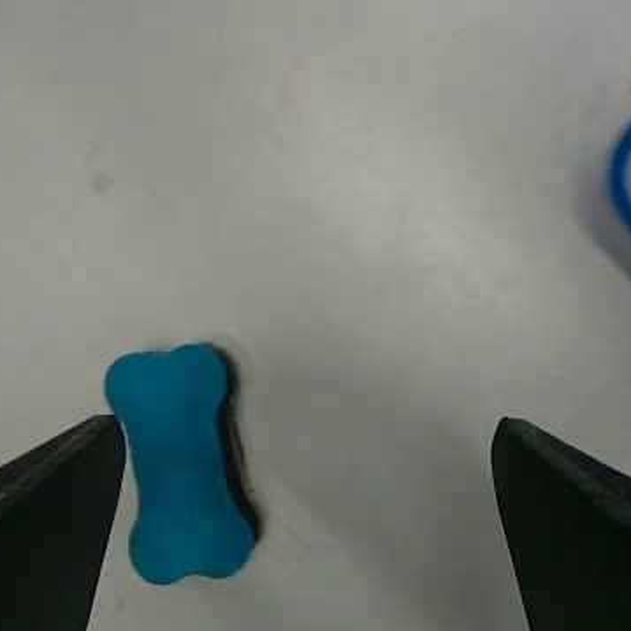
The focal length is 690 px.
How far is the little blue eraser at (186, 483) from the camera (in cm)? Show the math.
Physical span ≈ 6.9 cm
Opposite edges: (166, 350), (200, 576)
Apparent span = sqrt((200 - 166)^2 + (576 - 350)^2) = 229 px
Distance from the camera = focal length * physical span / apparent span = 690 * 6.9 / 229 = 20.8 cm
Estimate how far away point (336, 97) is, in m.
0.22
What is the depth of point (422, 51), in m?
0.22
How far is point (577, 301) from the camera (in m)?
0.21
